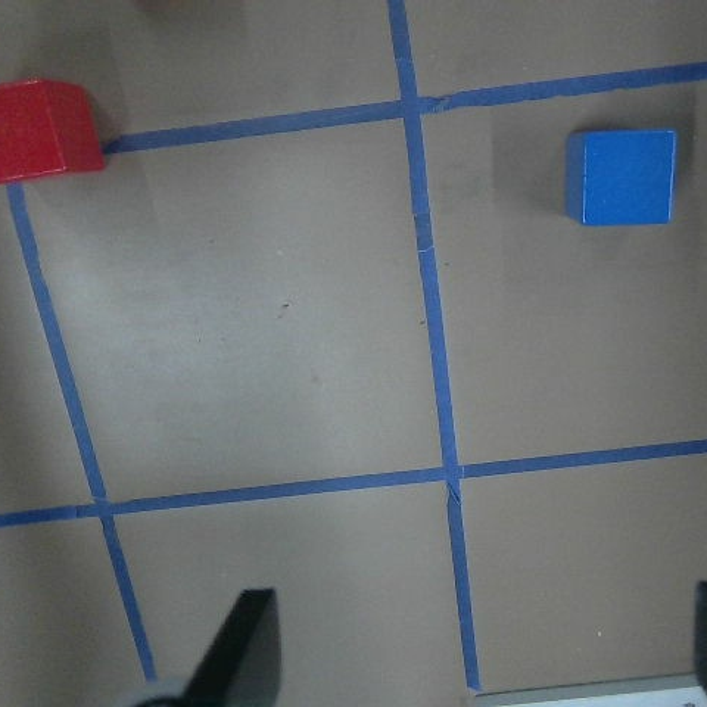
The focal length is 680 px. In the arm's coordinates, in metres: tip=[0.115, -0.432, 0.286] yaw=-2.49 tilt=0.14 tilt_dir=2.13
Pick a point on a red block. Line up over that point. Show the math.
Red block: pixel (27, 128)
Where the gripper would land: (456, 338)
Offset right in the picture ≈ -0.227 m
Offset up in the picture ≈ 0.131 m
Picture right, in the arm's axes = (cos(yaw), sin(yaw)) = (cos(-2.49), sin(-2.49)) = (-0.795, -0.606)
Picture up, in the arm's axes = (-sin(yaw), cos(yaw)) = (0.606, -0.795)
Move = offset right × picture right + offset up × picture up = -0.227 × (-0.795, -0.606) + 0.131 × (0.606, -0.795) = (0.260, 0.033) m
New position = tip + move = (0.115, -0.432) + (0.260, 0.033) = (0.375, -0.399) m
Length of the move = √(0.260² + 0.033²) = 0.262 m
Lined up already (within 0.02 m)? 0.262 ≥ 0.02, so no
